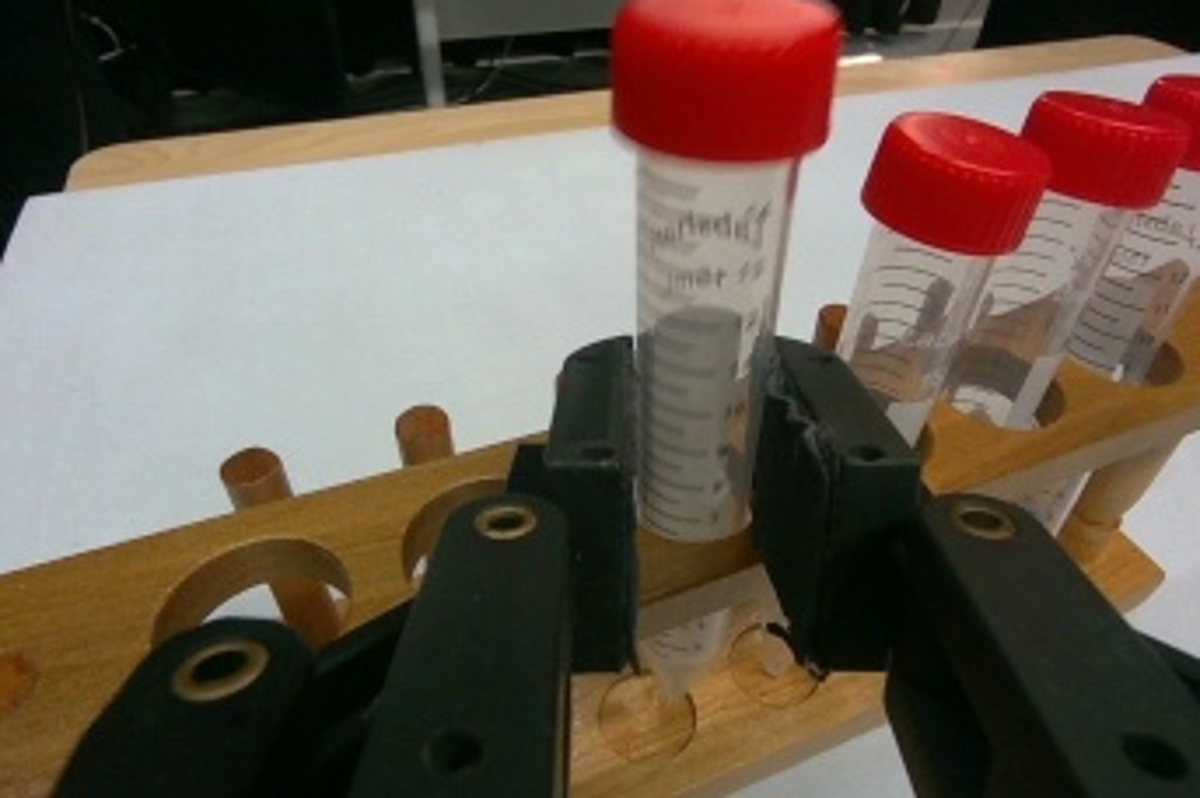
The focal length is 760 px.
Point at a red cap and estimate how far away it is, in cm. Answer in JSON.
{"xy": [725, 50], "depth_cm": 5.9}
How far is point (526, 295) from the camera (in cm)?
29.0
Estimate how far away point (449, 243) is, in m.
0.316
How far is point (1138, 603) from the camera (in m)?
0.194
